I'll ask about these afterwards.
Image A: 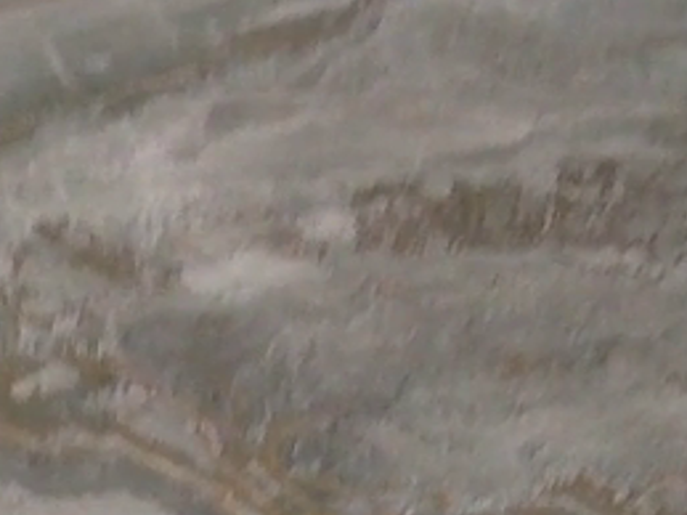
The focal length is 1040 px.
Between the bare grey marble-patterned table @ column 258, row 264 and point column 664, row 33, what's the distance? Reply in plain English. Somewhere around 19.6cm.
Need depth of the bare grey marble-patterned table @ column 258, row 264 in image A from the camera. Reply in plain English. The depth is 28.6cm.
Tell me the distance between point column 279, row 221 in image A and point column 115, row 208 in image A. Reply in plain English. I get 4.6cm.
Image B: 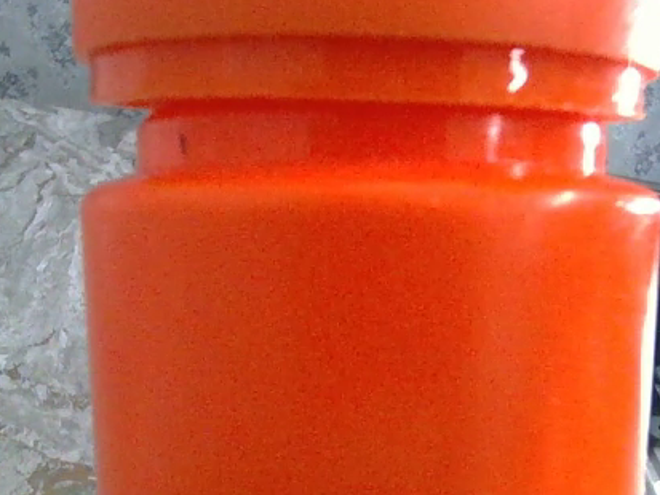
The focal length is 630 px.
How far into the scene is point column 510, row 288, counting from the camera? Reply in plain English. Somewhere near 4.7cm.
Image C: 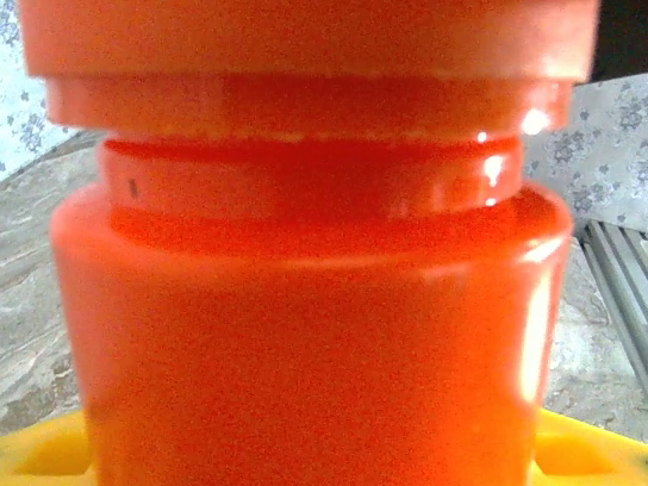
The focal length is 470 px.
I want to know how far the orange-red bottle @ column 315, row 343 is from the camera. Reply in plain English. About 4.3cm from the camera.
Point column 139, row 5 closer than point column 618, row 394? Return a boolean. True
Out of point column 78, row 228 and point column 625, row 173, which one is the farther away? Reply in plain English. Point column 625, row 173, I'd say.
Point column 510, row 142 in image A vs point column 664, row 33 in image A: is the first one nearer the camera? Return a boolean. True
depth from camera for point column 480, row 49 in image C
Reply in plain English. Approximately 4.2cm.
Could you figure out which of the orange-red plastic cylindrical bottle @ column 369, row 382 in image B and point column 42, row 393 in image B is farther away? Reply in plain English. My answer is point column 42, row 393 in image B.
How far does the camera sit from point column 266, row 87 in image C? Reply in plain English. 4.1cm or so.
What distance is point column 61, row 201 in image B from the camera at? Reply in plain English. That's 51.4cm.
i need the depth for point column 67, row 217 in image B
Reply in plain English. Roughly 50.1cm.
